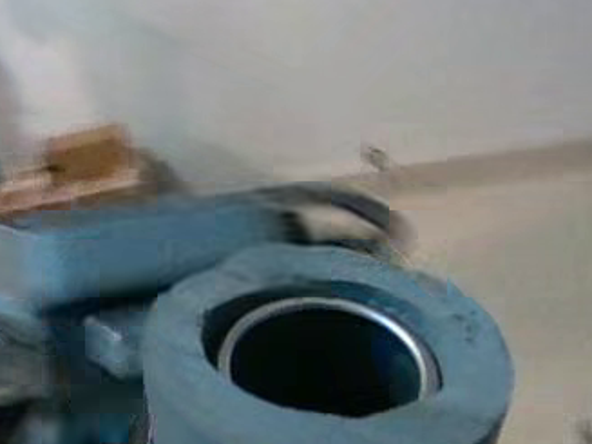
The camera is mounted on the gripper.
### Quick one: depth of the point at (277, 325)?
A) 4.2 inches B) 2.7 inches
B

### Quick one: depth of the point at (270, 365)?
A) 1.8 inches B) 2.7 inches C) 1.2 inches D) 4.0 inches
B

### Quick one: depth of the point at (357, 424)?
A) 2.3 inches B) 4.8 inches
A

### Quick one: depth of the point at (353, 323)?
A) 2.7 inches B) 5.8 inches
A

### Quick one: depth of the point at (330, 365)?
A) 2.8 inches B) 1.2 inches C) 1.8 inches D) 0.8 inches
A

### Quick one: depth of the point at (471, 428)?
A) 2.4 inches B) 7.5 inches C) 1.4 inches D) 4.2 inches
A

